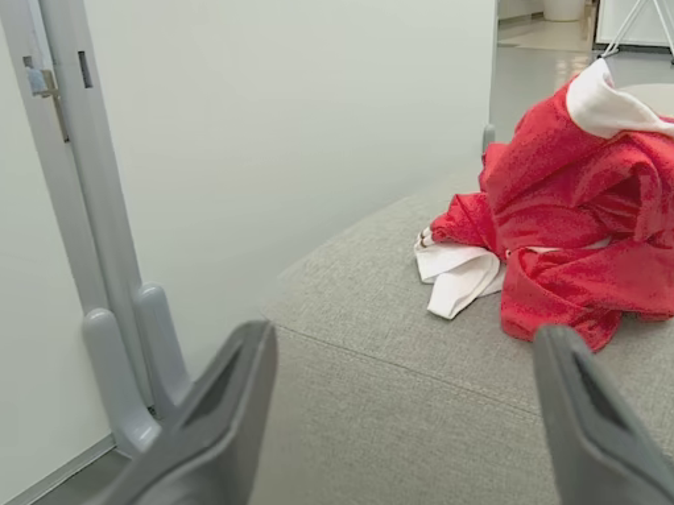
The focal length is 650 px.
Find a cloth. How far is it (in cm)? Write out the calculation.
Position in the image: (599, 183)
Opposite edges: (504, 328), (671, 119)
Apparent size = sqrt((671 - 504)**2 + (328 - 119)**2) = 268 px
True size ~ 15.0 cm
Depth = focal length * true size / apparent size = 650 * 15.0 / 268 = 36.4 cm
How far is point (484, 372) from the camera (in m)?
0.40
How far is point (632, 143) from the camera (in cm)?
34.5
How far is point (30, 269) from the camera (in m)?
0.61
